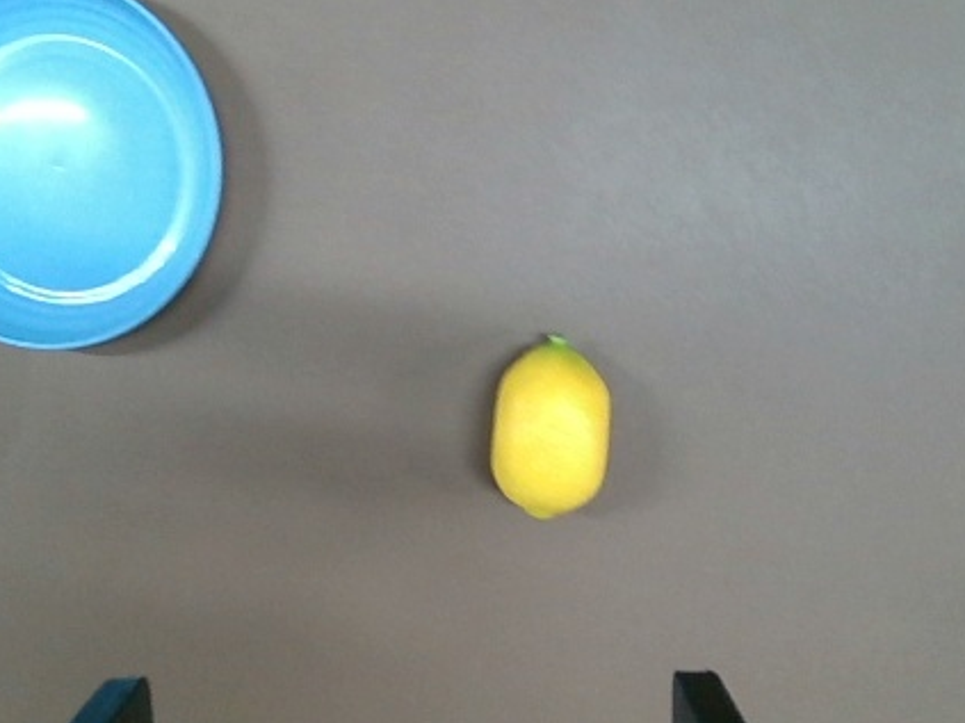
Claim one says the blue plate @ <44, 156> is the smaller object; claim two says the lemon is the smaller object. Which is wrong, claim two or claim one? claim one
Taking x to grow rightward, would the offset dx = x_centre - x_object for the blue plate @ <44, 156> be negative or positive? positive
